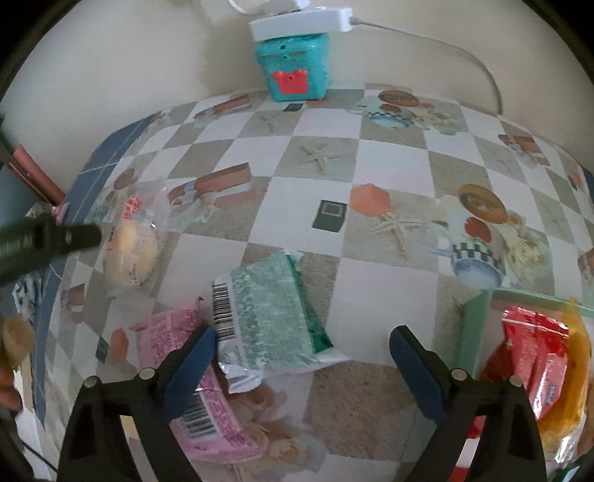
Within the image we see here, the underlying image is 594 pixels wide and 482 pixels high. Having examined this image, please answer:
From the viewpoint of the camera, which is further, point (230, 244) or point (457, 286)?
point (230, 244)

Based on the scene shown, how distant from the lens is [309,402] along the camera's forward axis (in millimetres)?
114

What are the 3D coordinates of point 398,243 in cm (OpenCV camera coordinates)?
(6.6, -1.2, 14.3)

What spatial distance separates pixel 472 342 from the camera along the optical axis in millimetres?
91

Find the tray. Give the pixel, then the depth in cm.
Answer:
[475,326], 9.2 cm

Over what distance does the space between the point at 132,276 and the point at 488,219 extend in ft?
0.945

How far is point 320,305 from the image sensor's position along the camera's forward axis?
0.447 feet

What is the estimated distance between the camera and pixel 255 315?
11.3 cm

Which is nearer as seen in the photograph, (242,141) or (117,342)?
(117,342)

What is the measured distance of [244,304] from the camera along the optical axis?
11.6 centimetres

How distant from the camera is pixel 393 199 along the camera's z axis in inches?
6.19

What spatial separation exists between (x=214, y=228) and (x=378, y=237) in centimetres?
12.5

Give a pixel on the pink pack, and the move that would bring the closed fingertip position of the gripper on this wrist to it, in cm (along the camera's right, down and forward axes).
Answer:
(219, 421), offset (-4.3, 4.6, -3.8)

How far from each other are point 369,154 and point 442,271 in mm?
118

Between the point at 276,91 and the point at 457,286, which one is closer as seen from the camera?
the point at 457,286

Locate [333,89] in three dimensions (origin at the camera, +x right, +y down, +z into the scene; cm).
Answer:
(4.5, -23.4, 24.3)

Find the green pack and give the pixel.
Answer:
(275, 315)

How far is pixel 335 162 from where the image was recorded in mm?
181

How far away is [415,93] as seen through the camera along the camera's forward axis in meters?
0.217

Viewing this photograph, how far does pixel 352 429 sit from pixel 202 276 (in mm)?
145
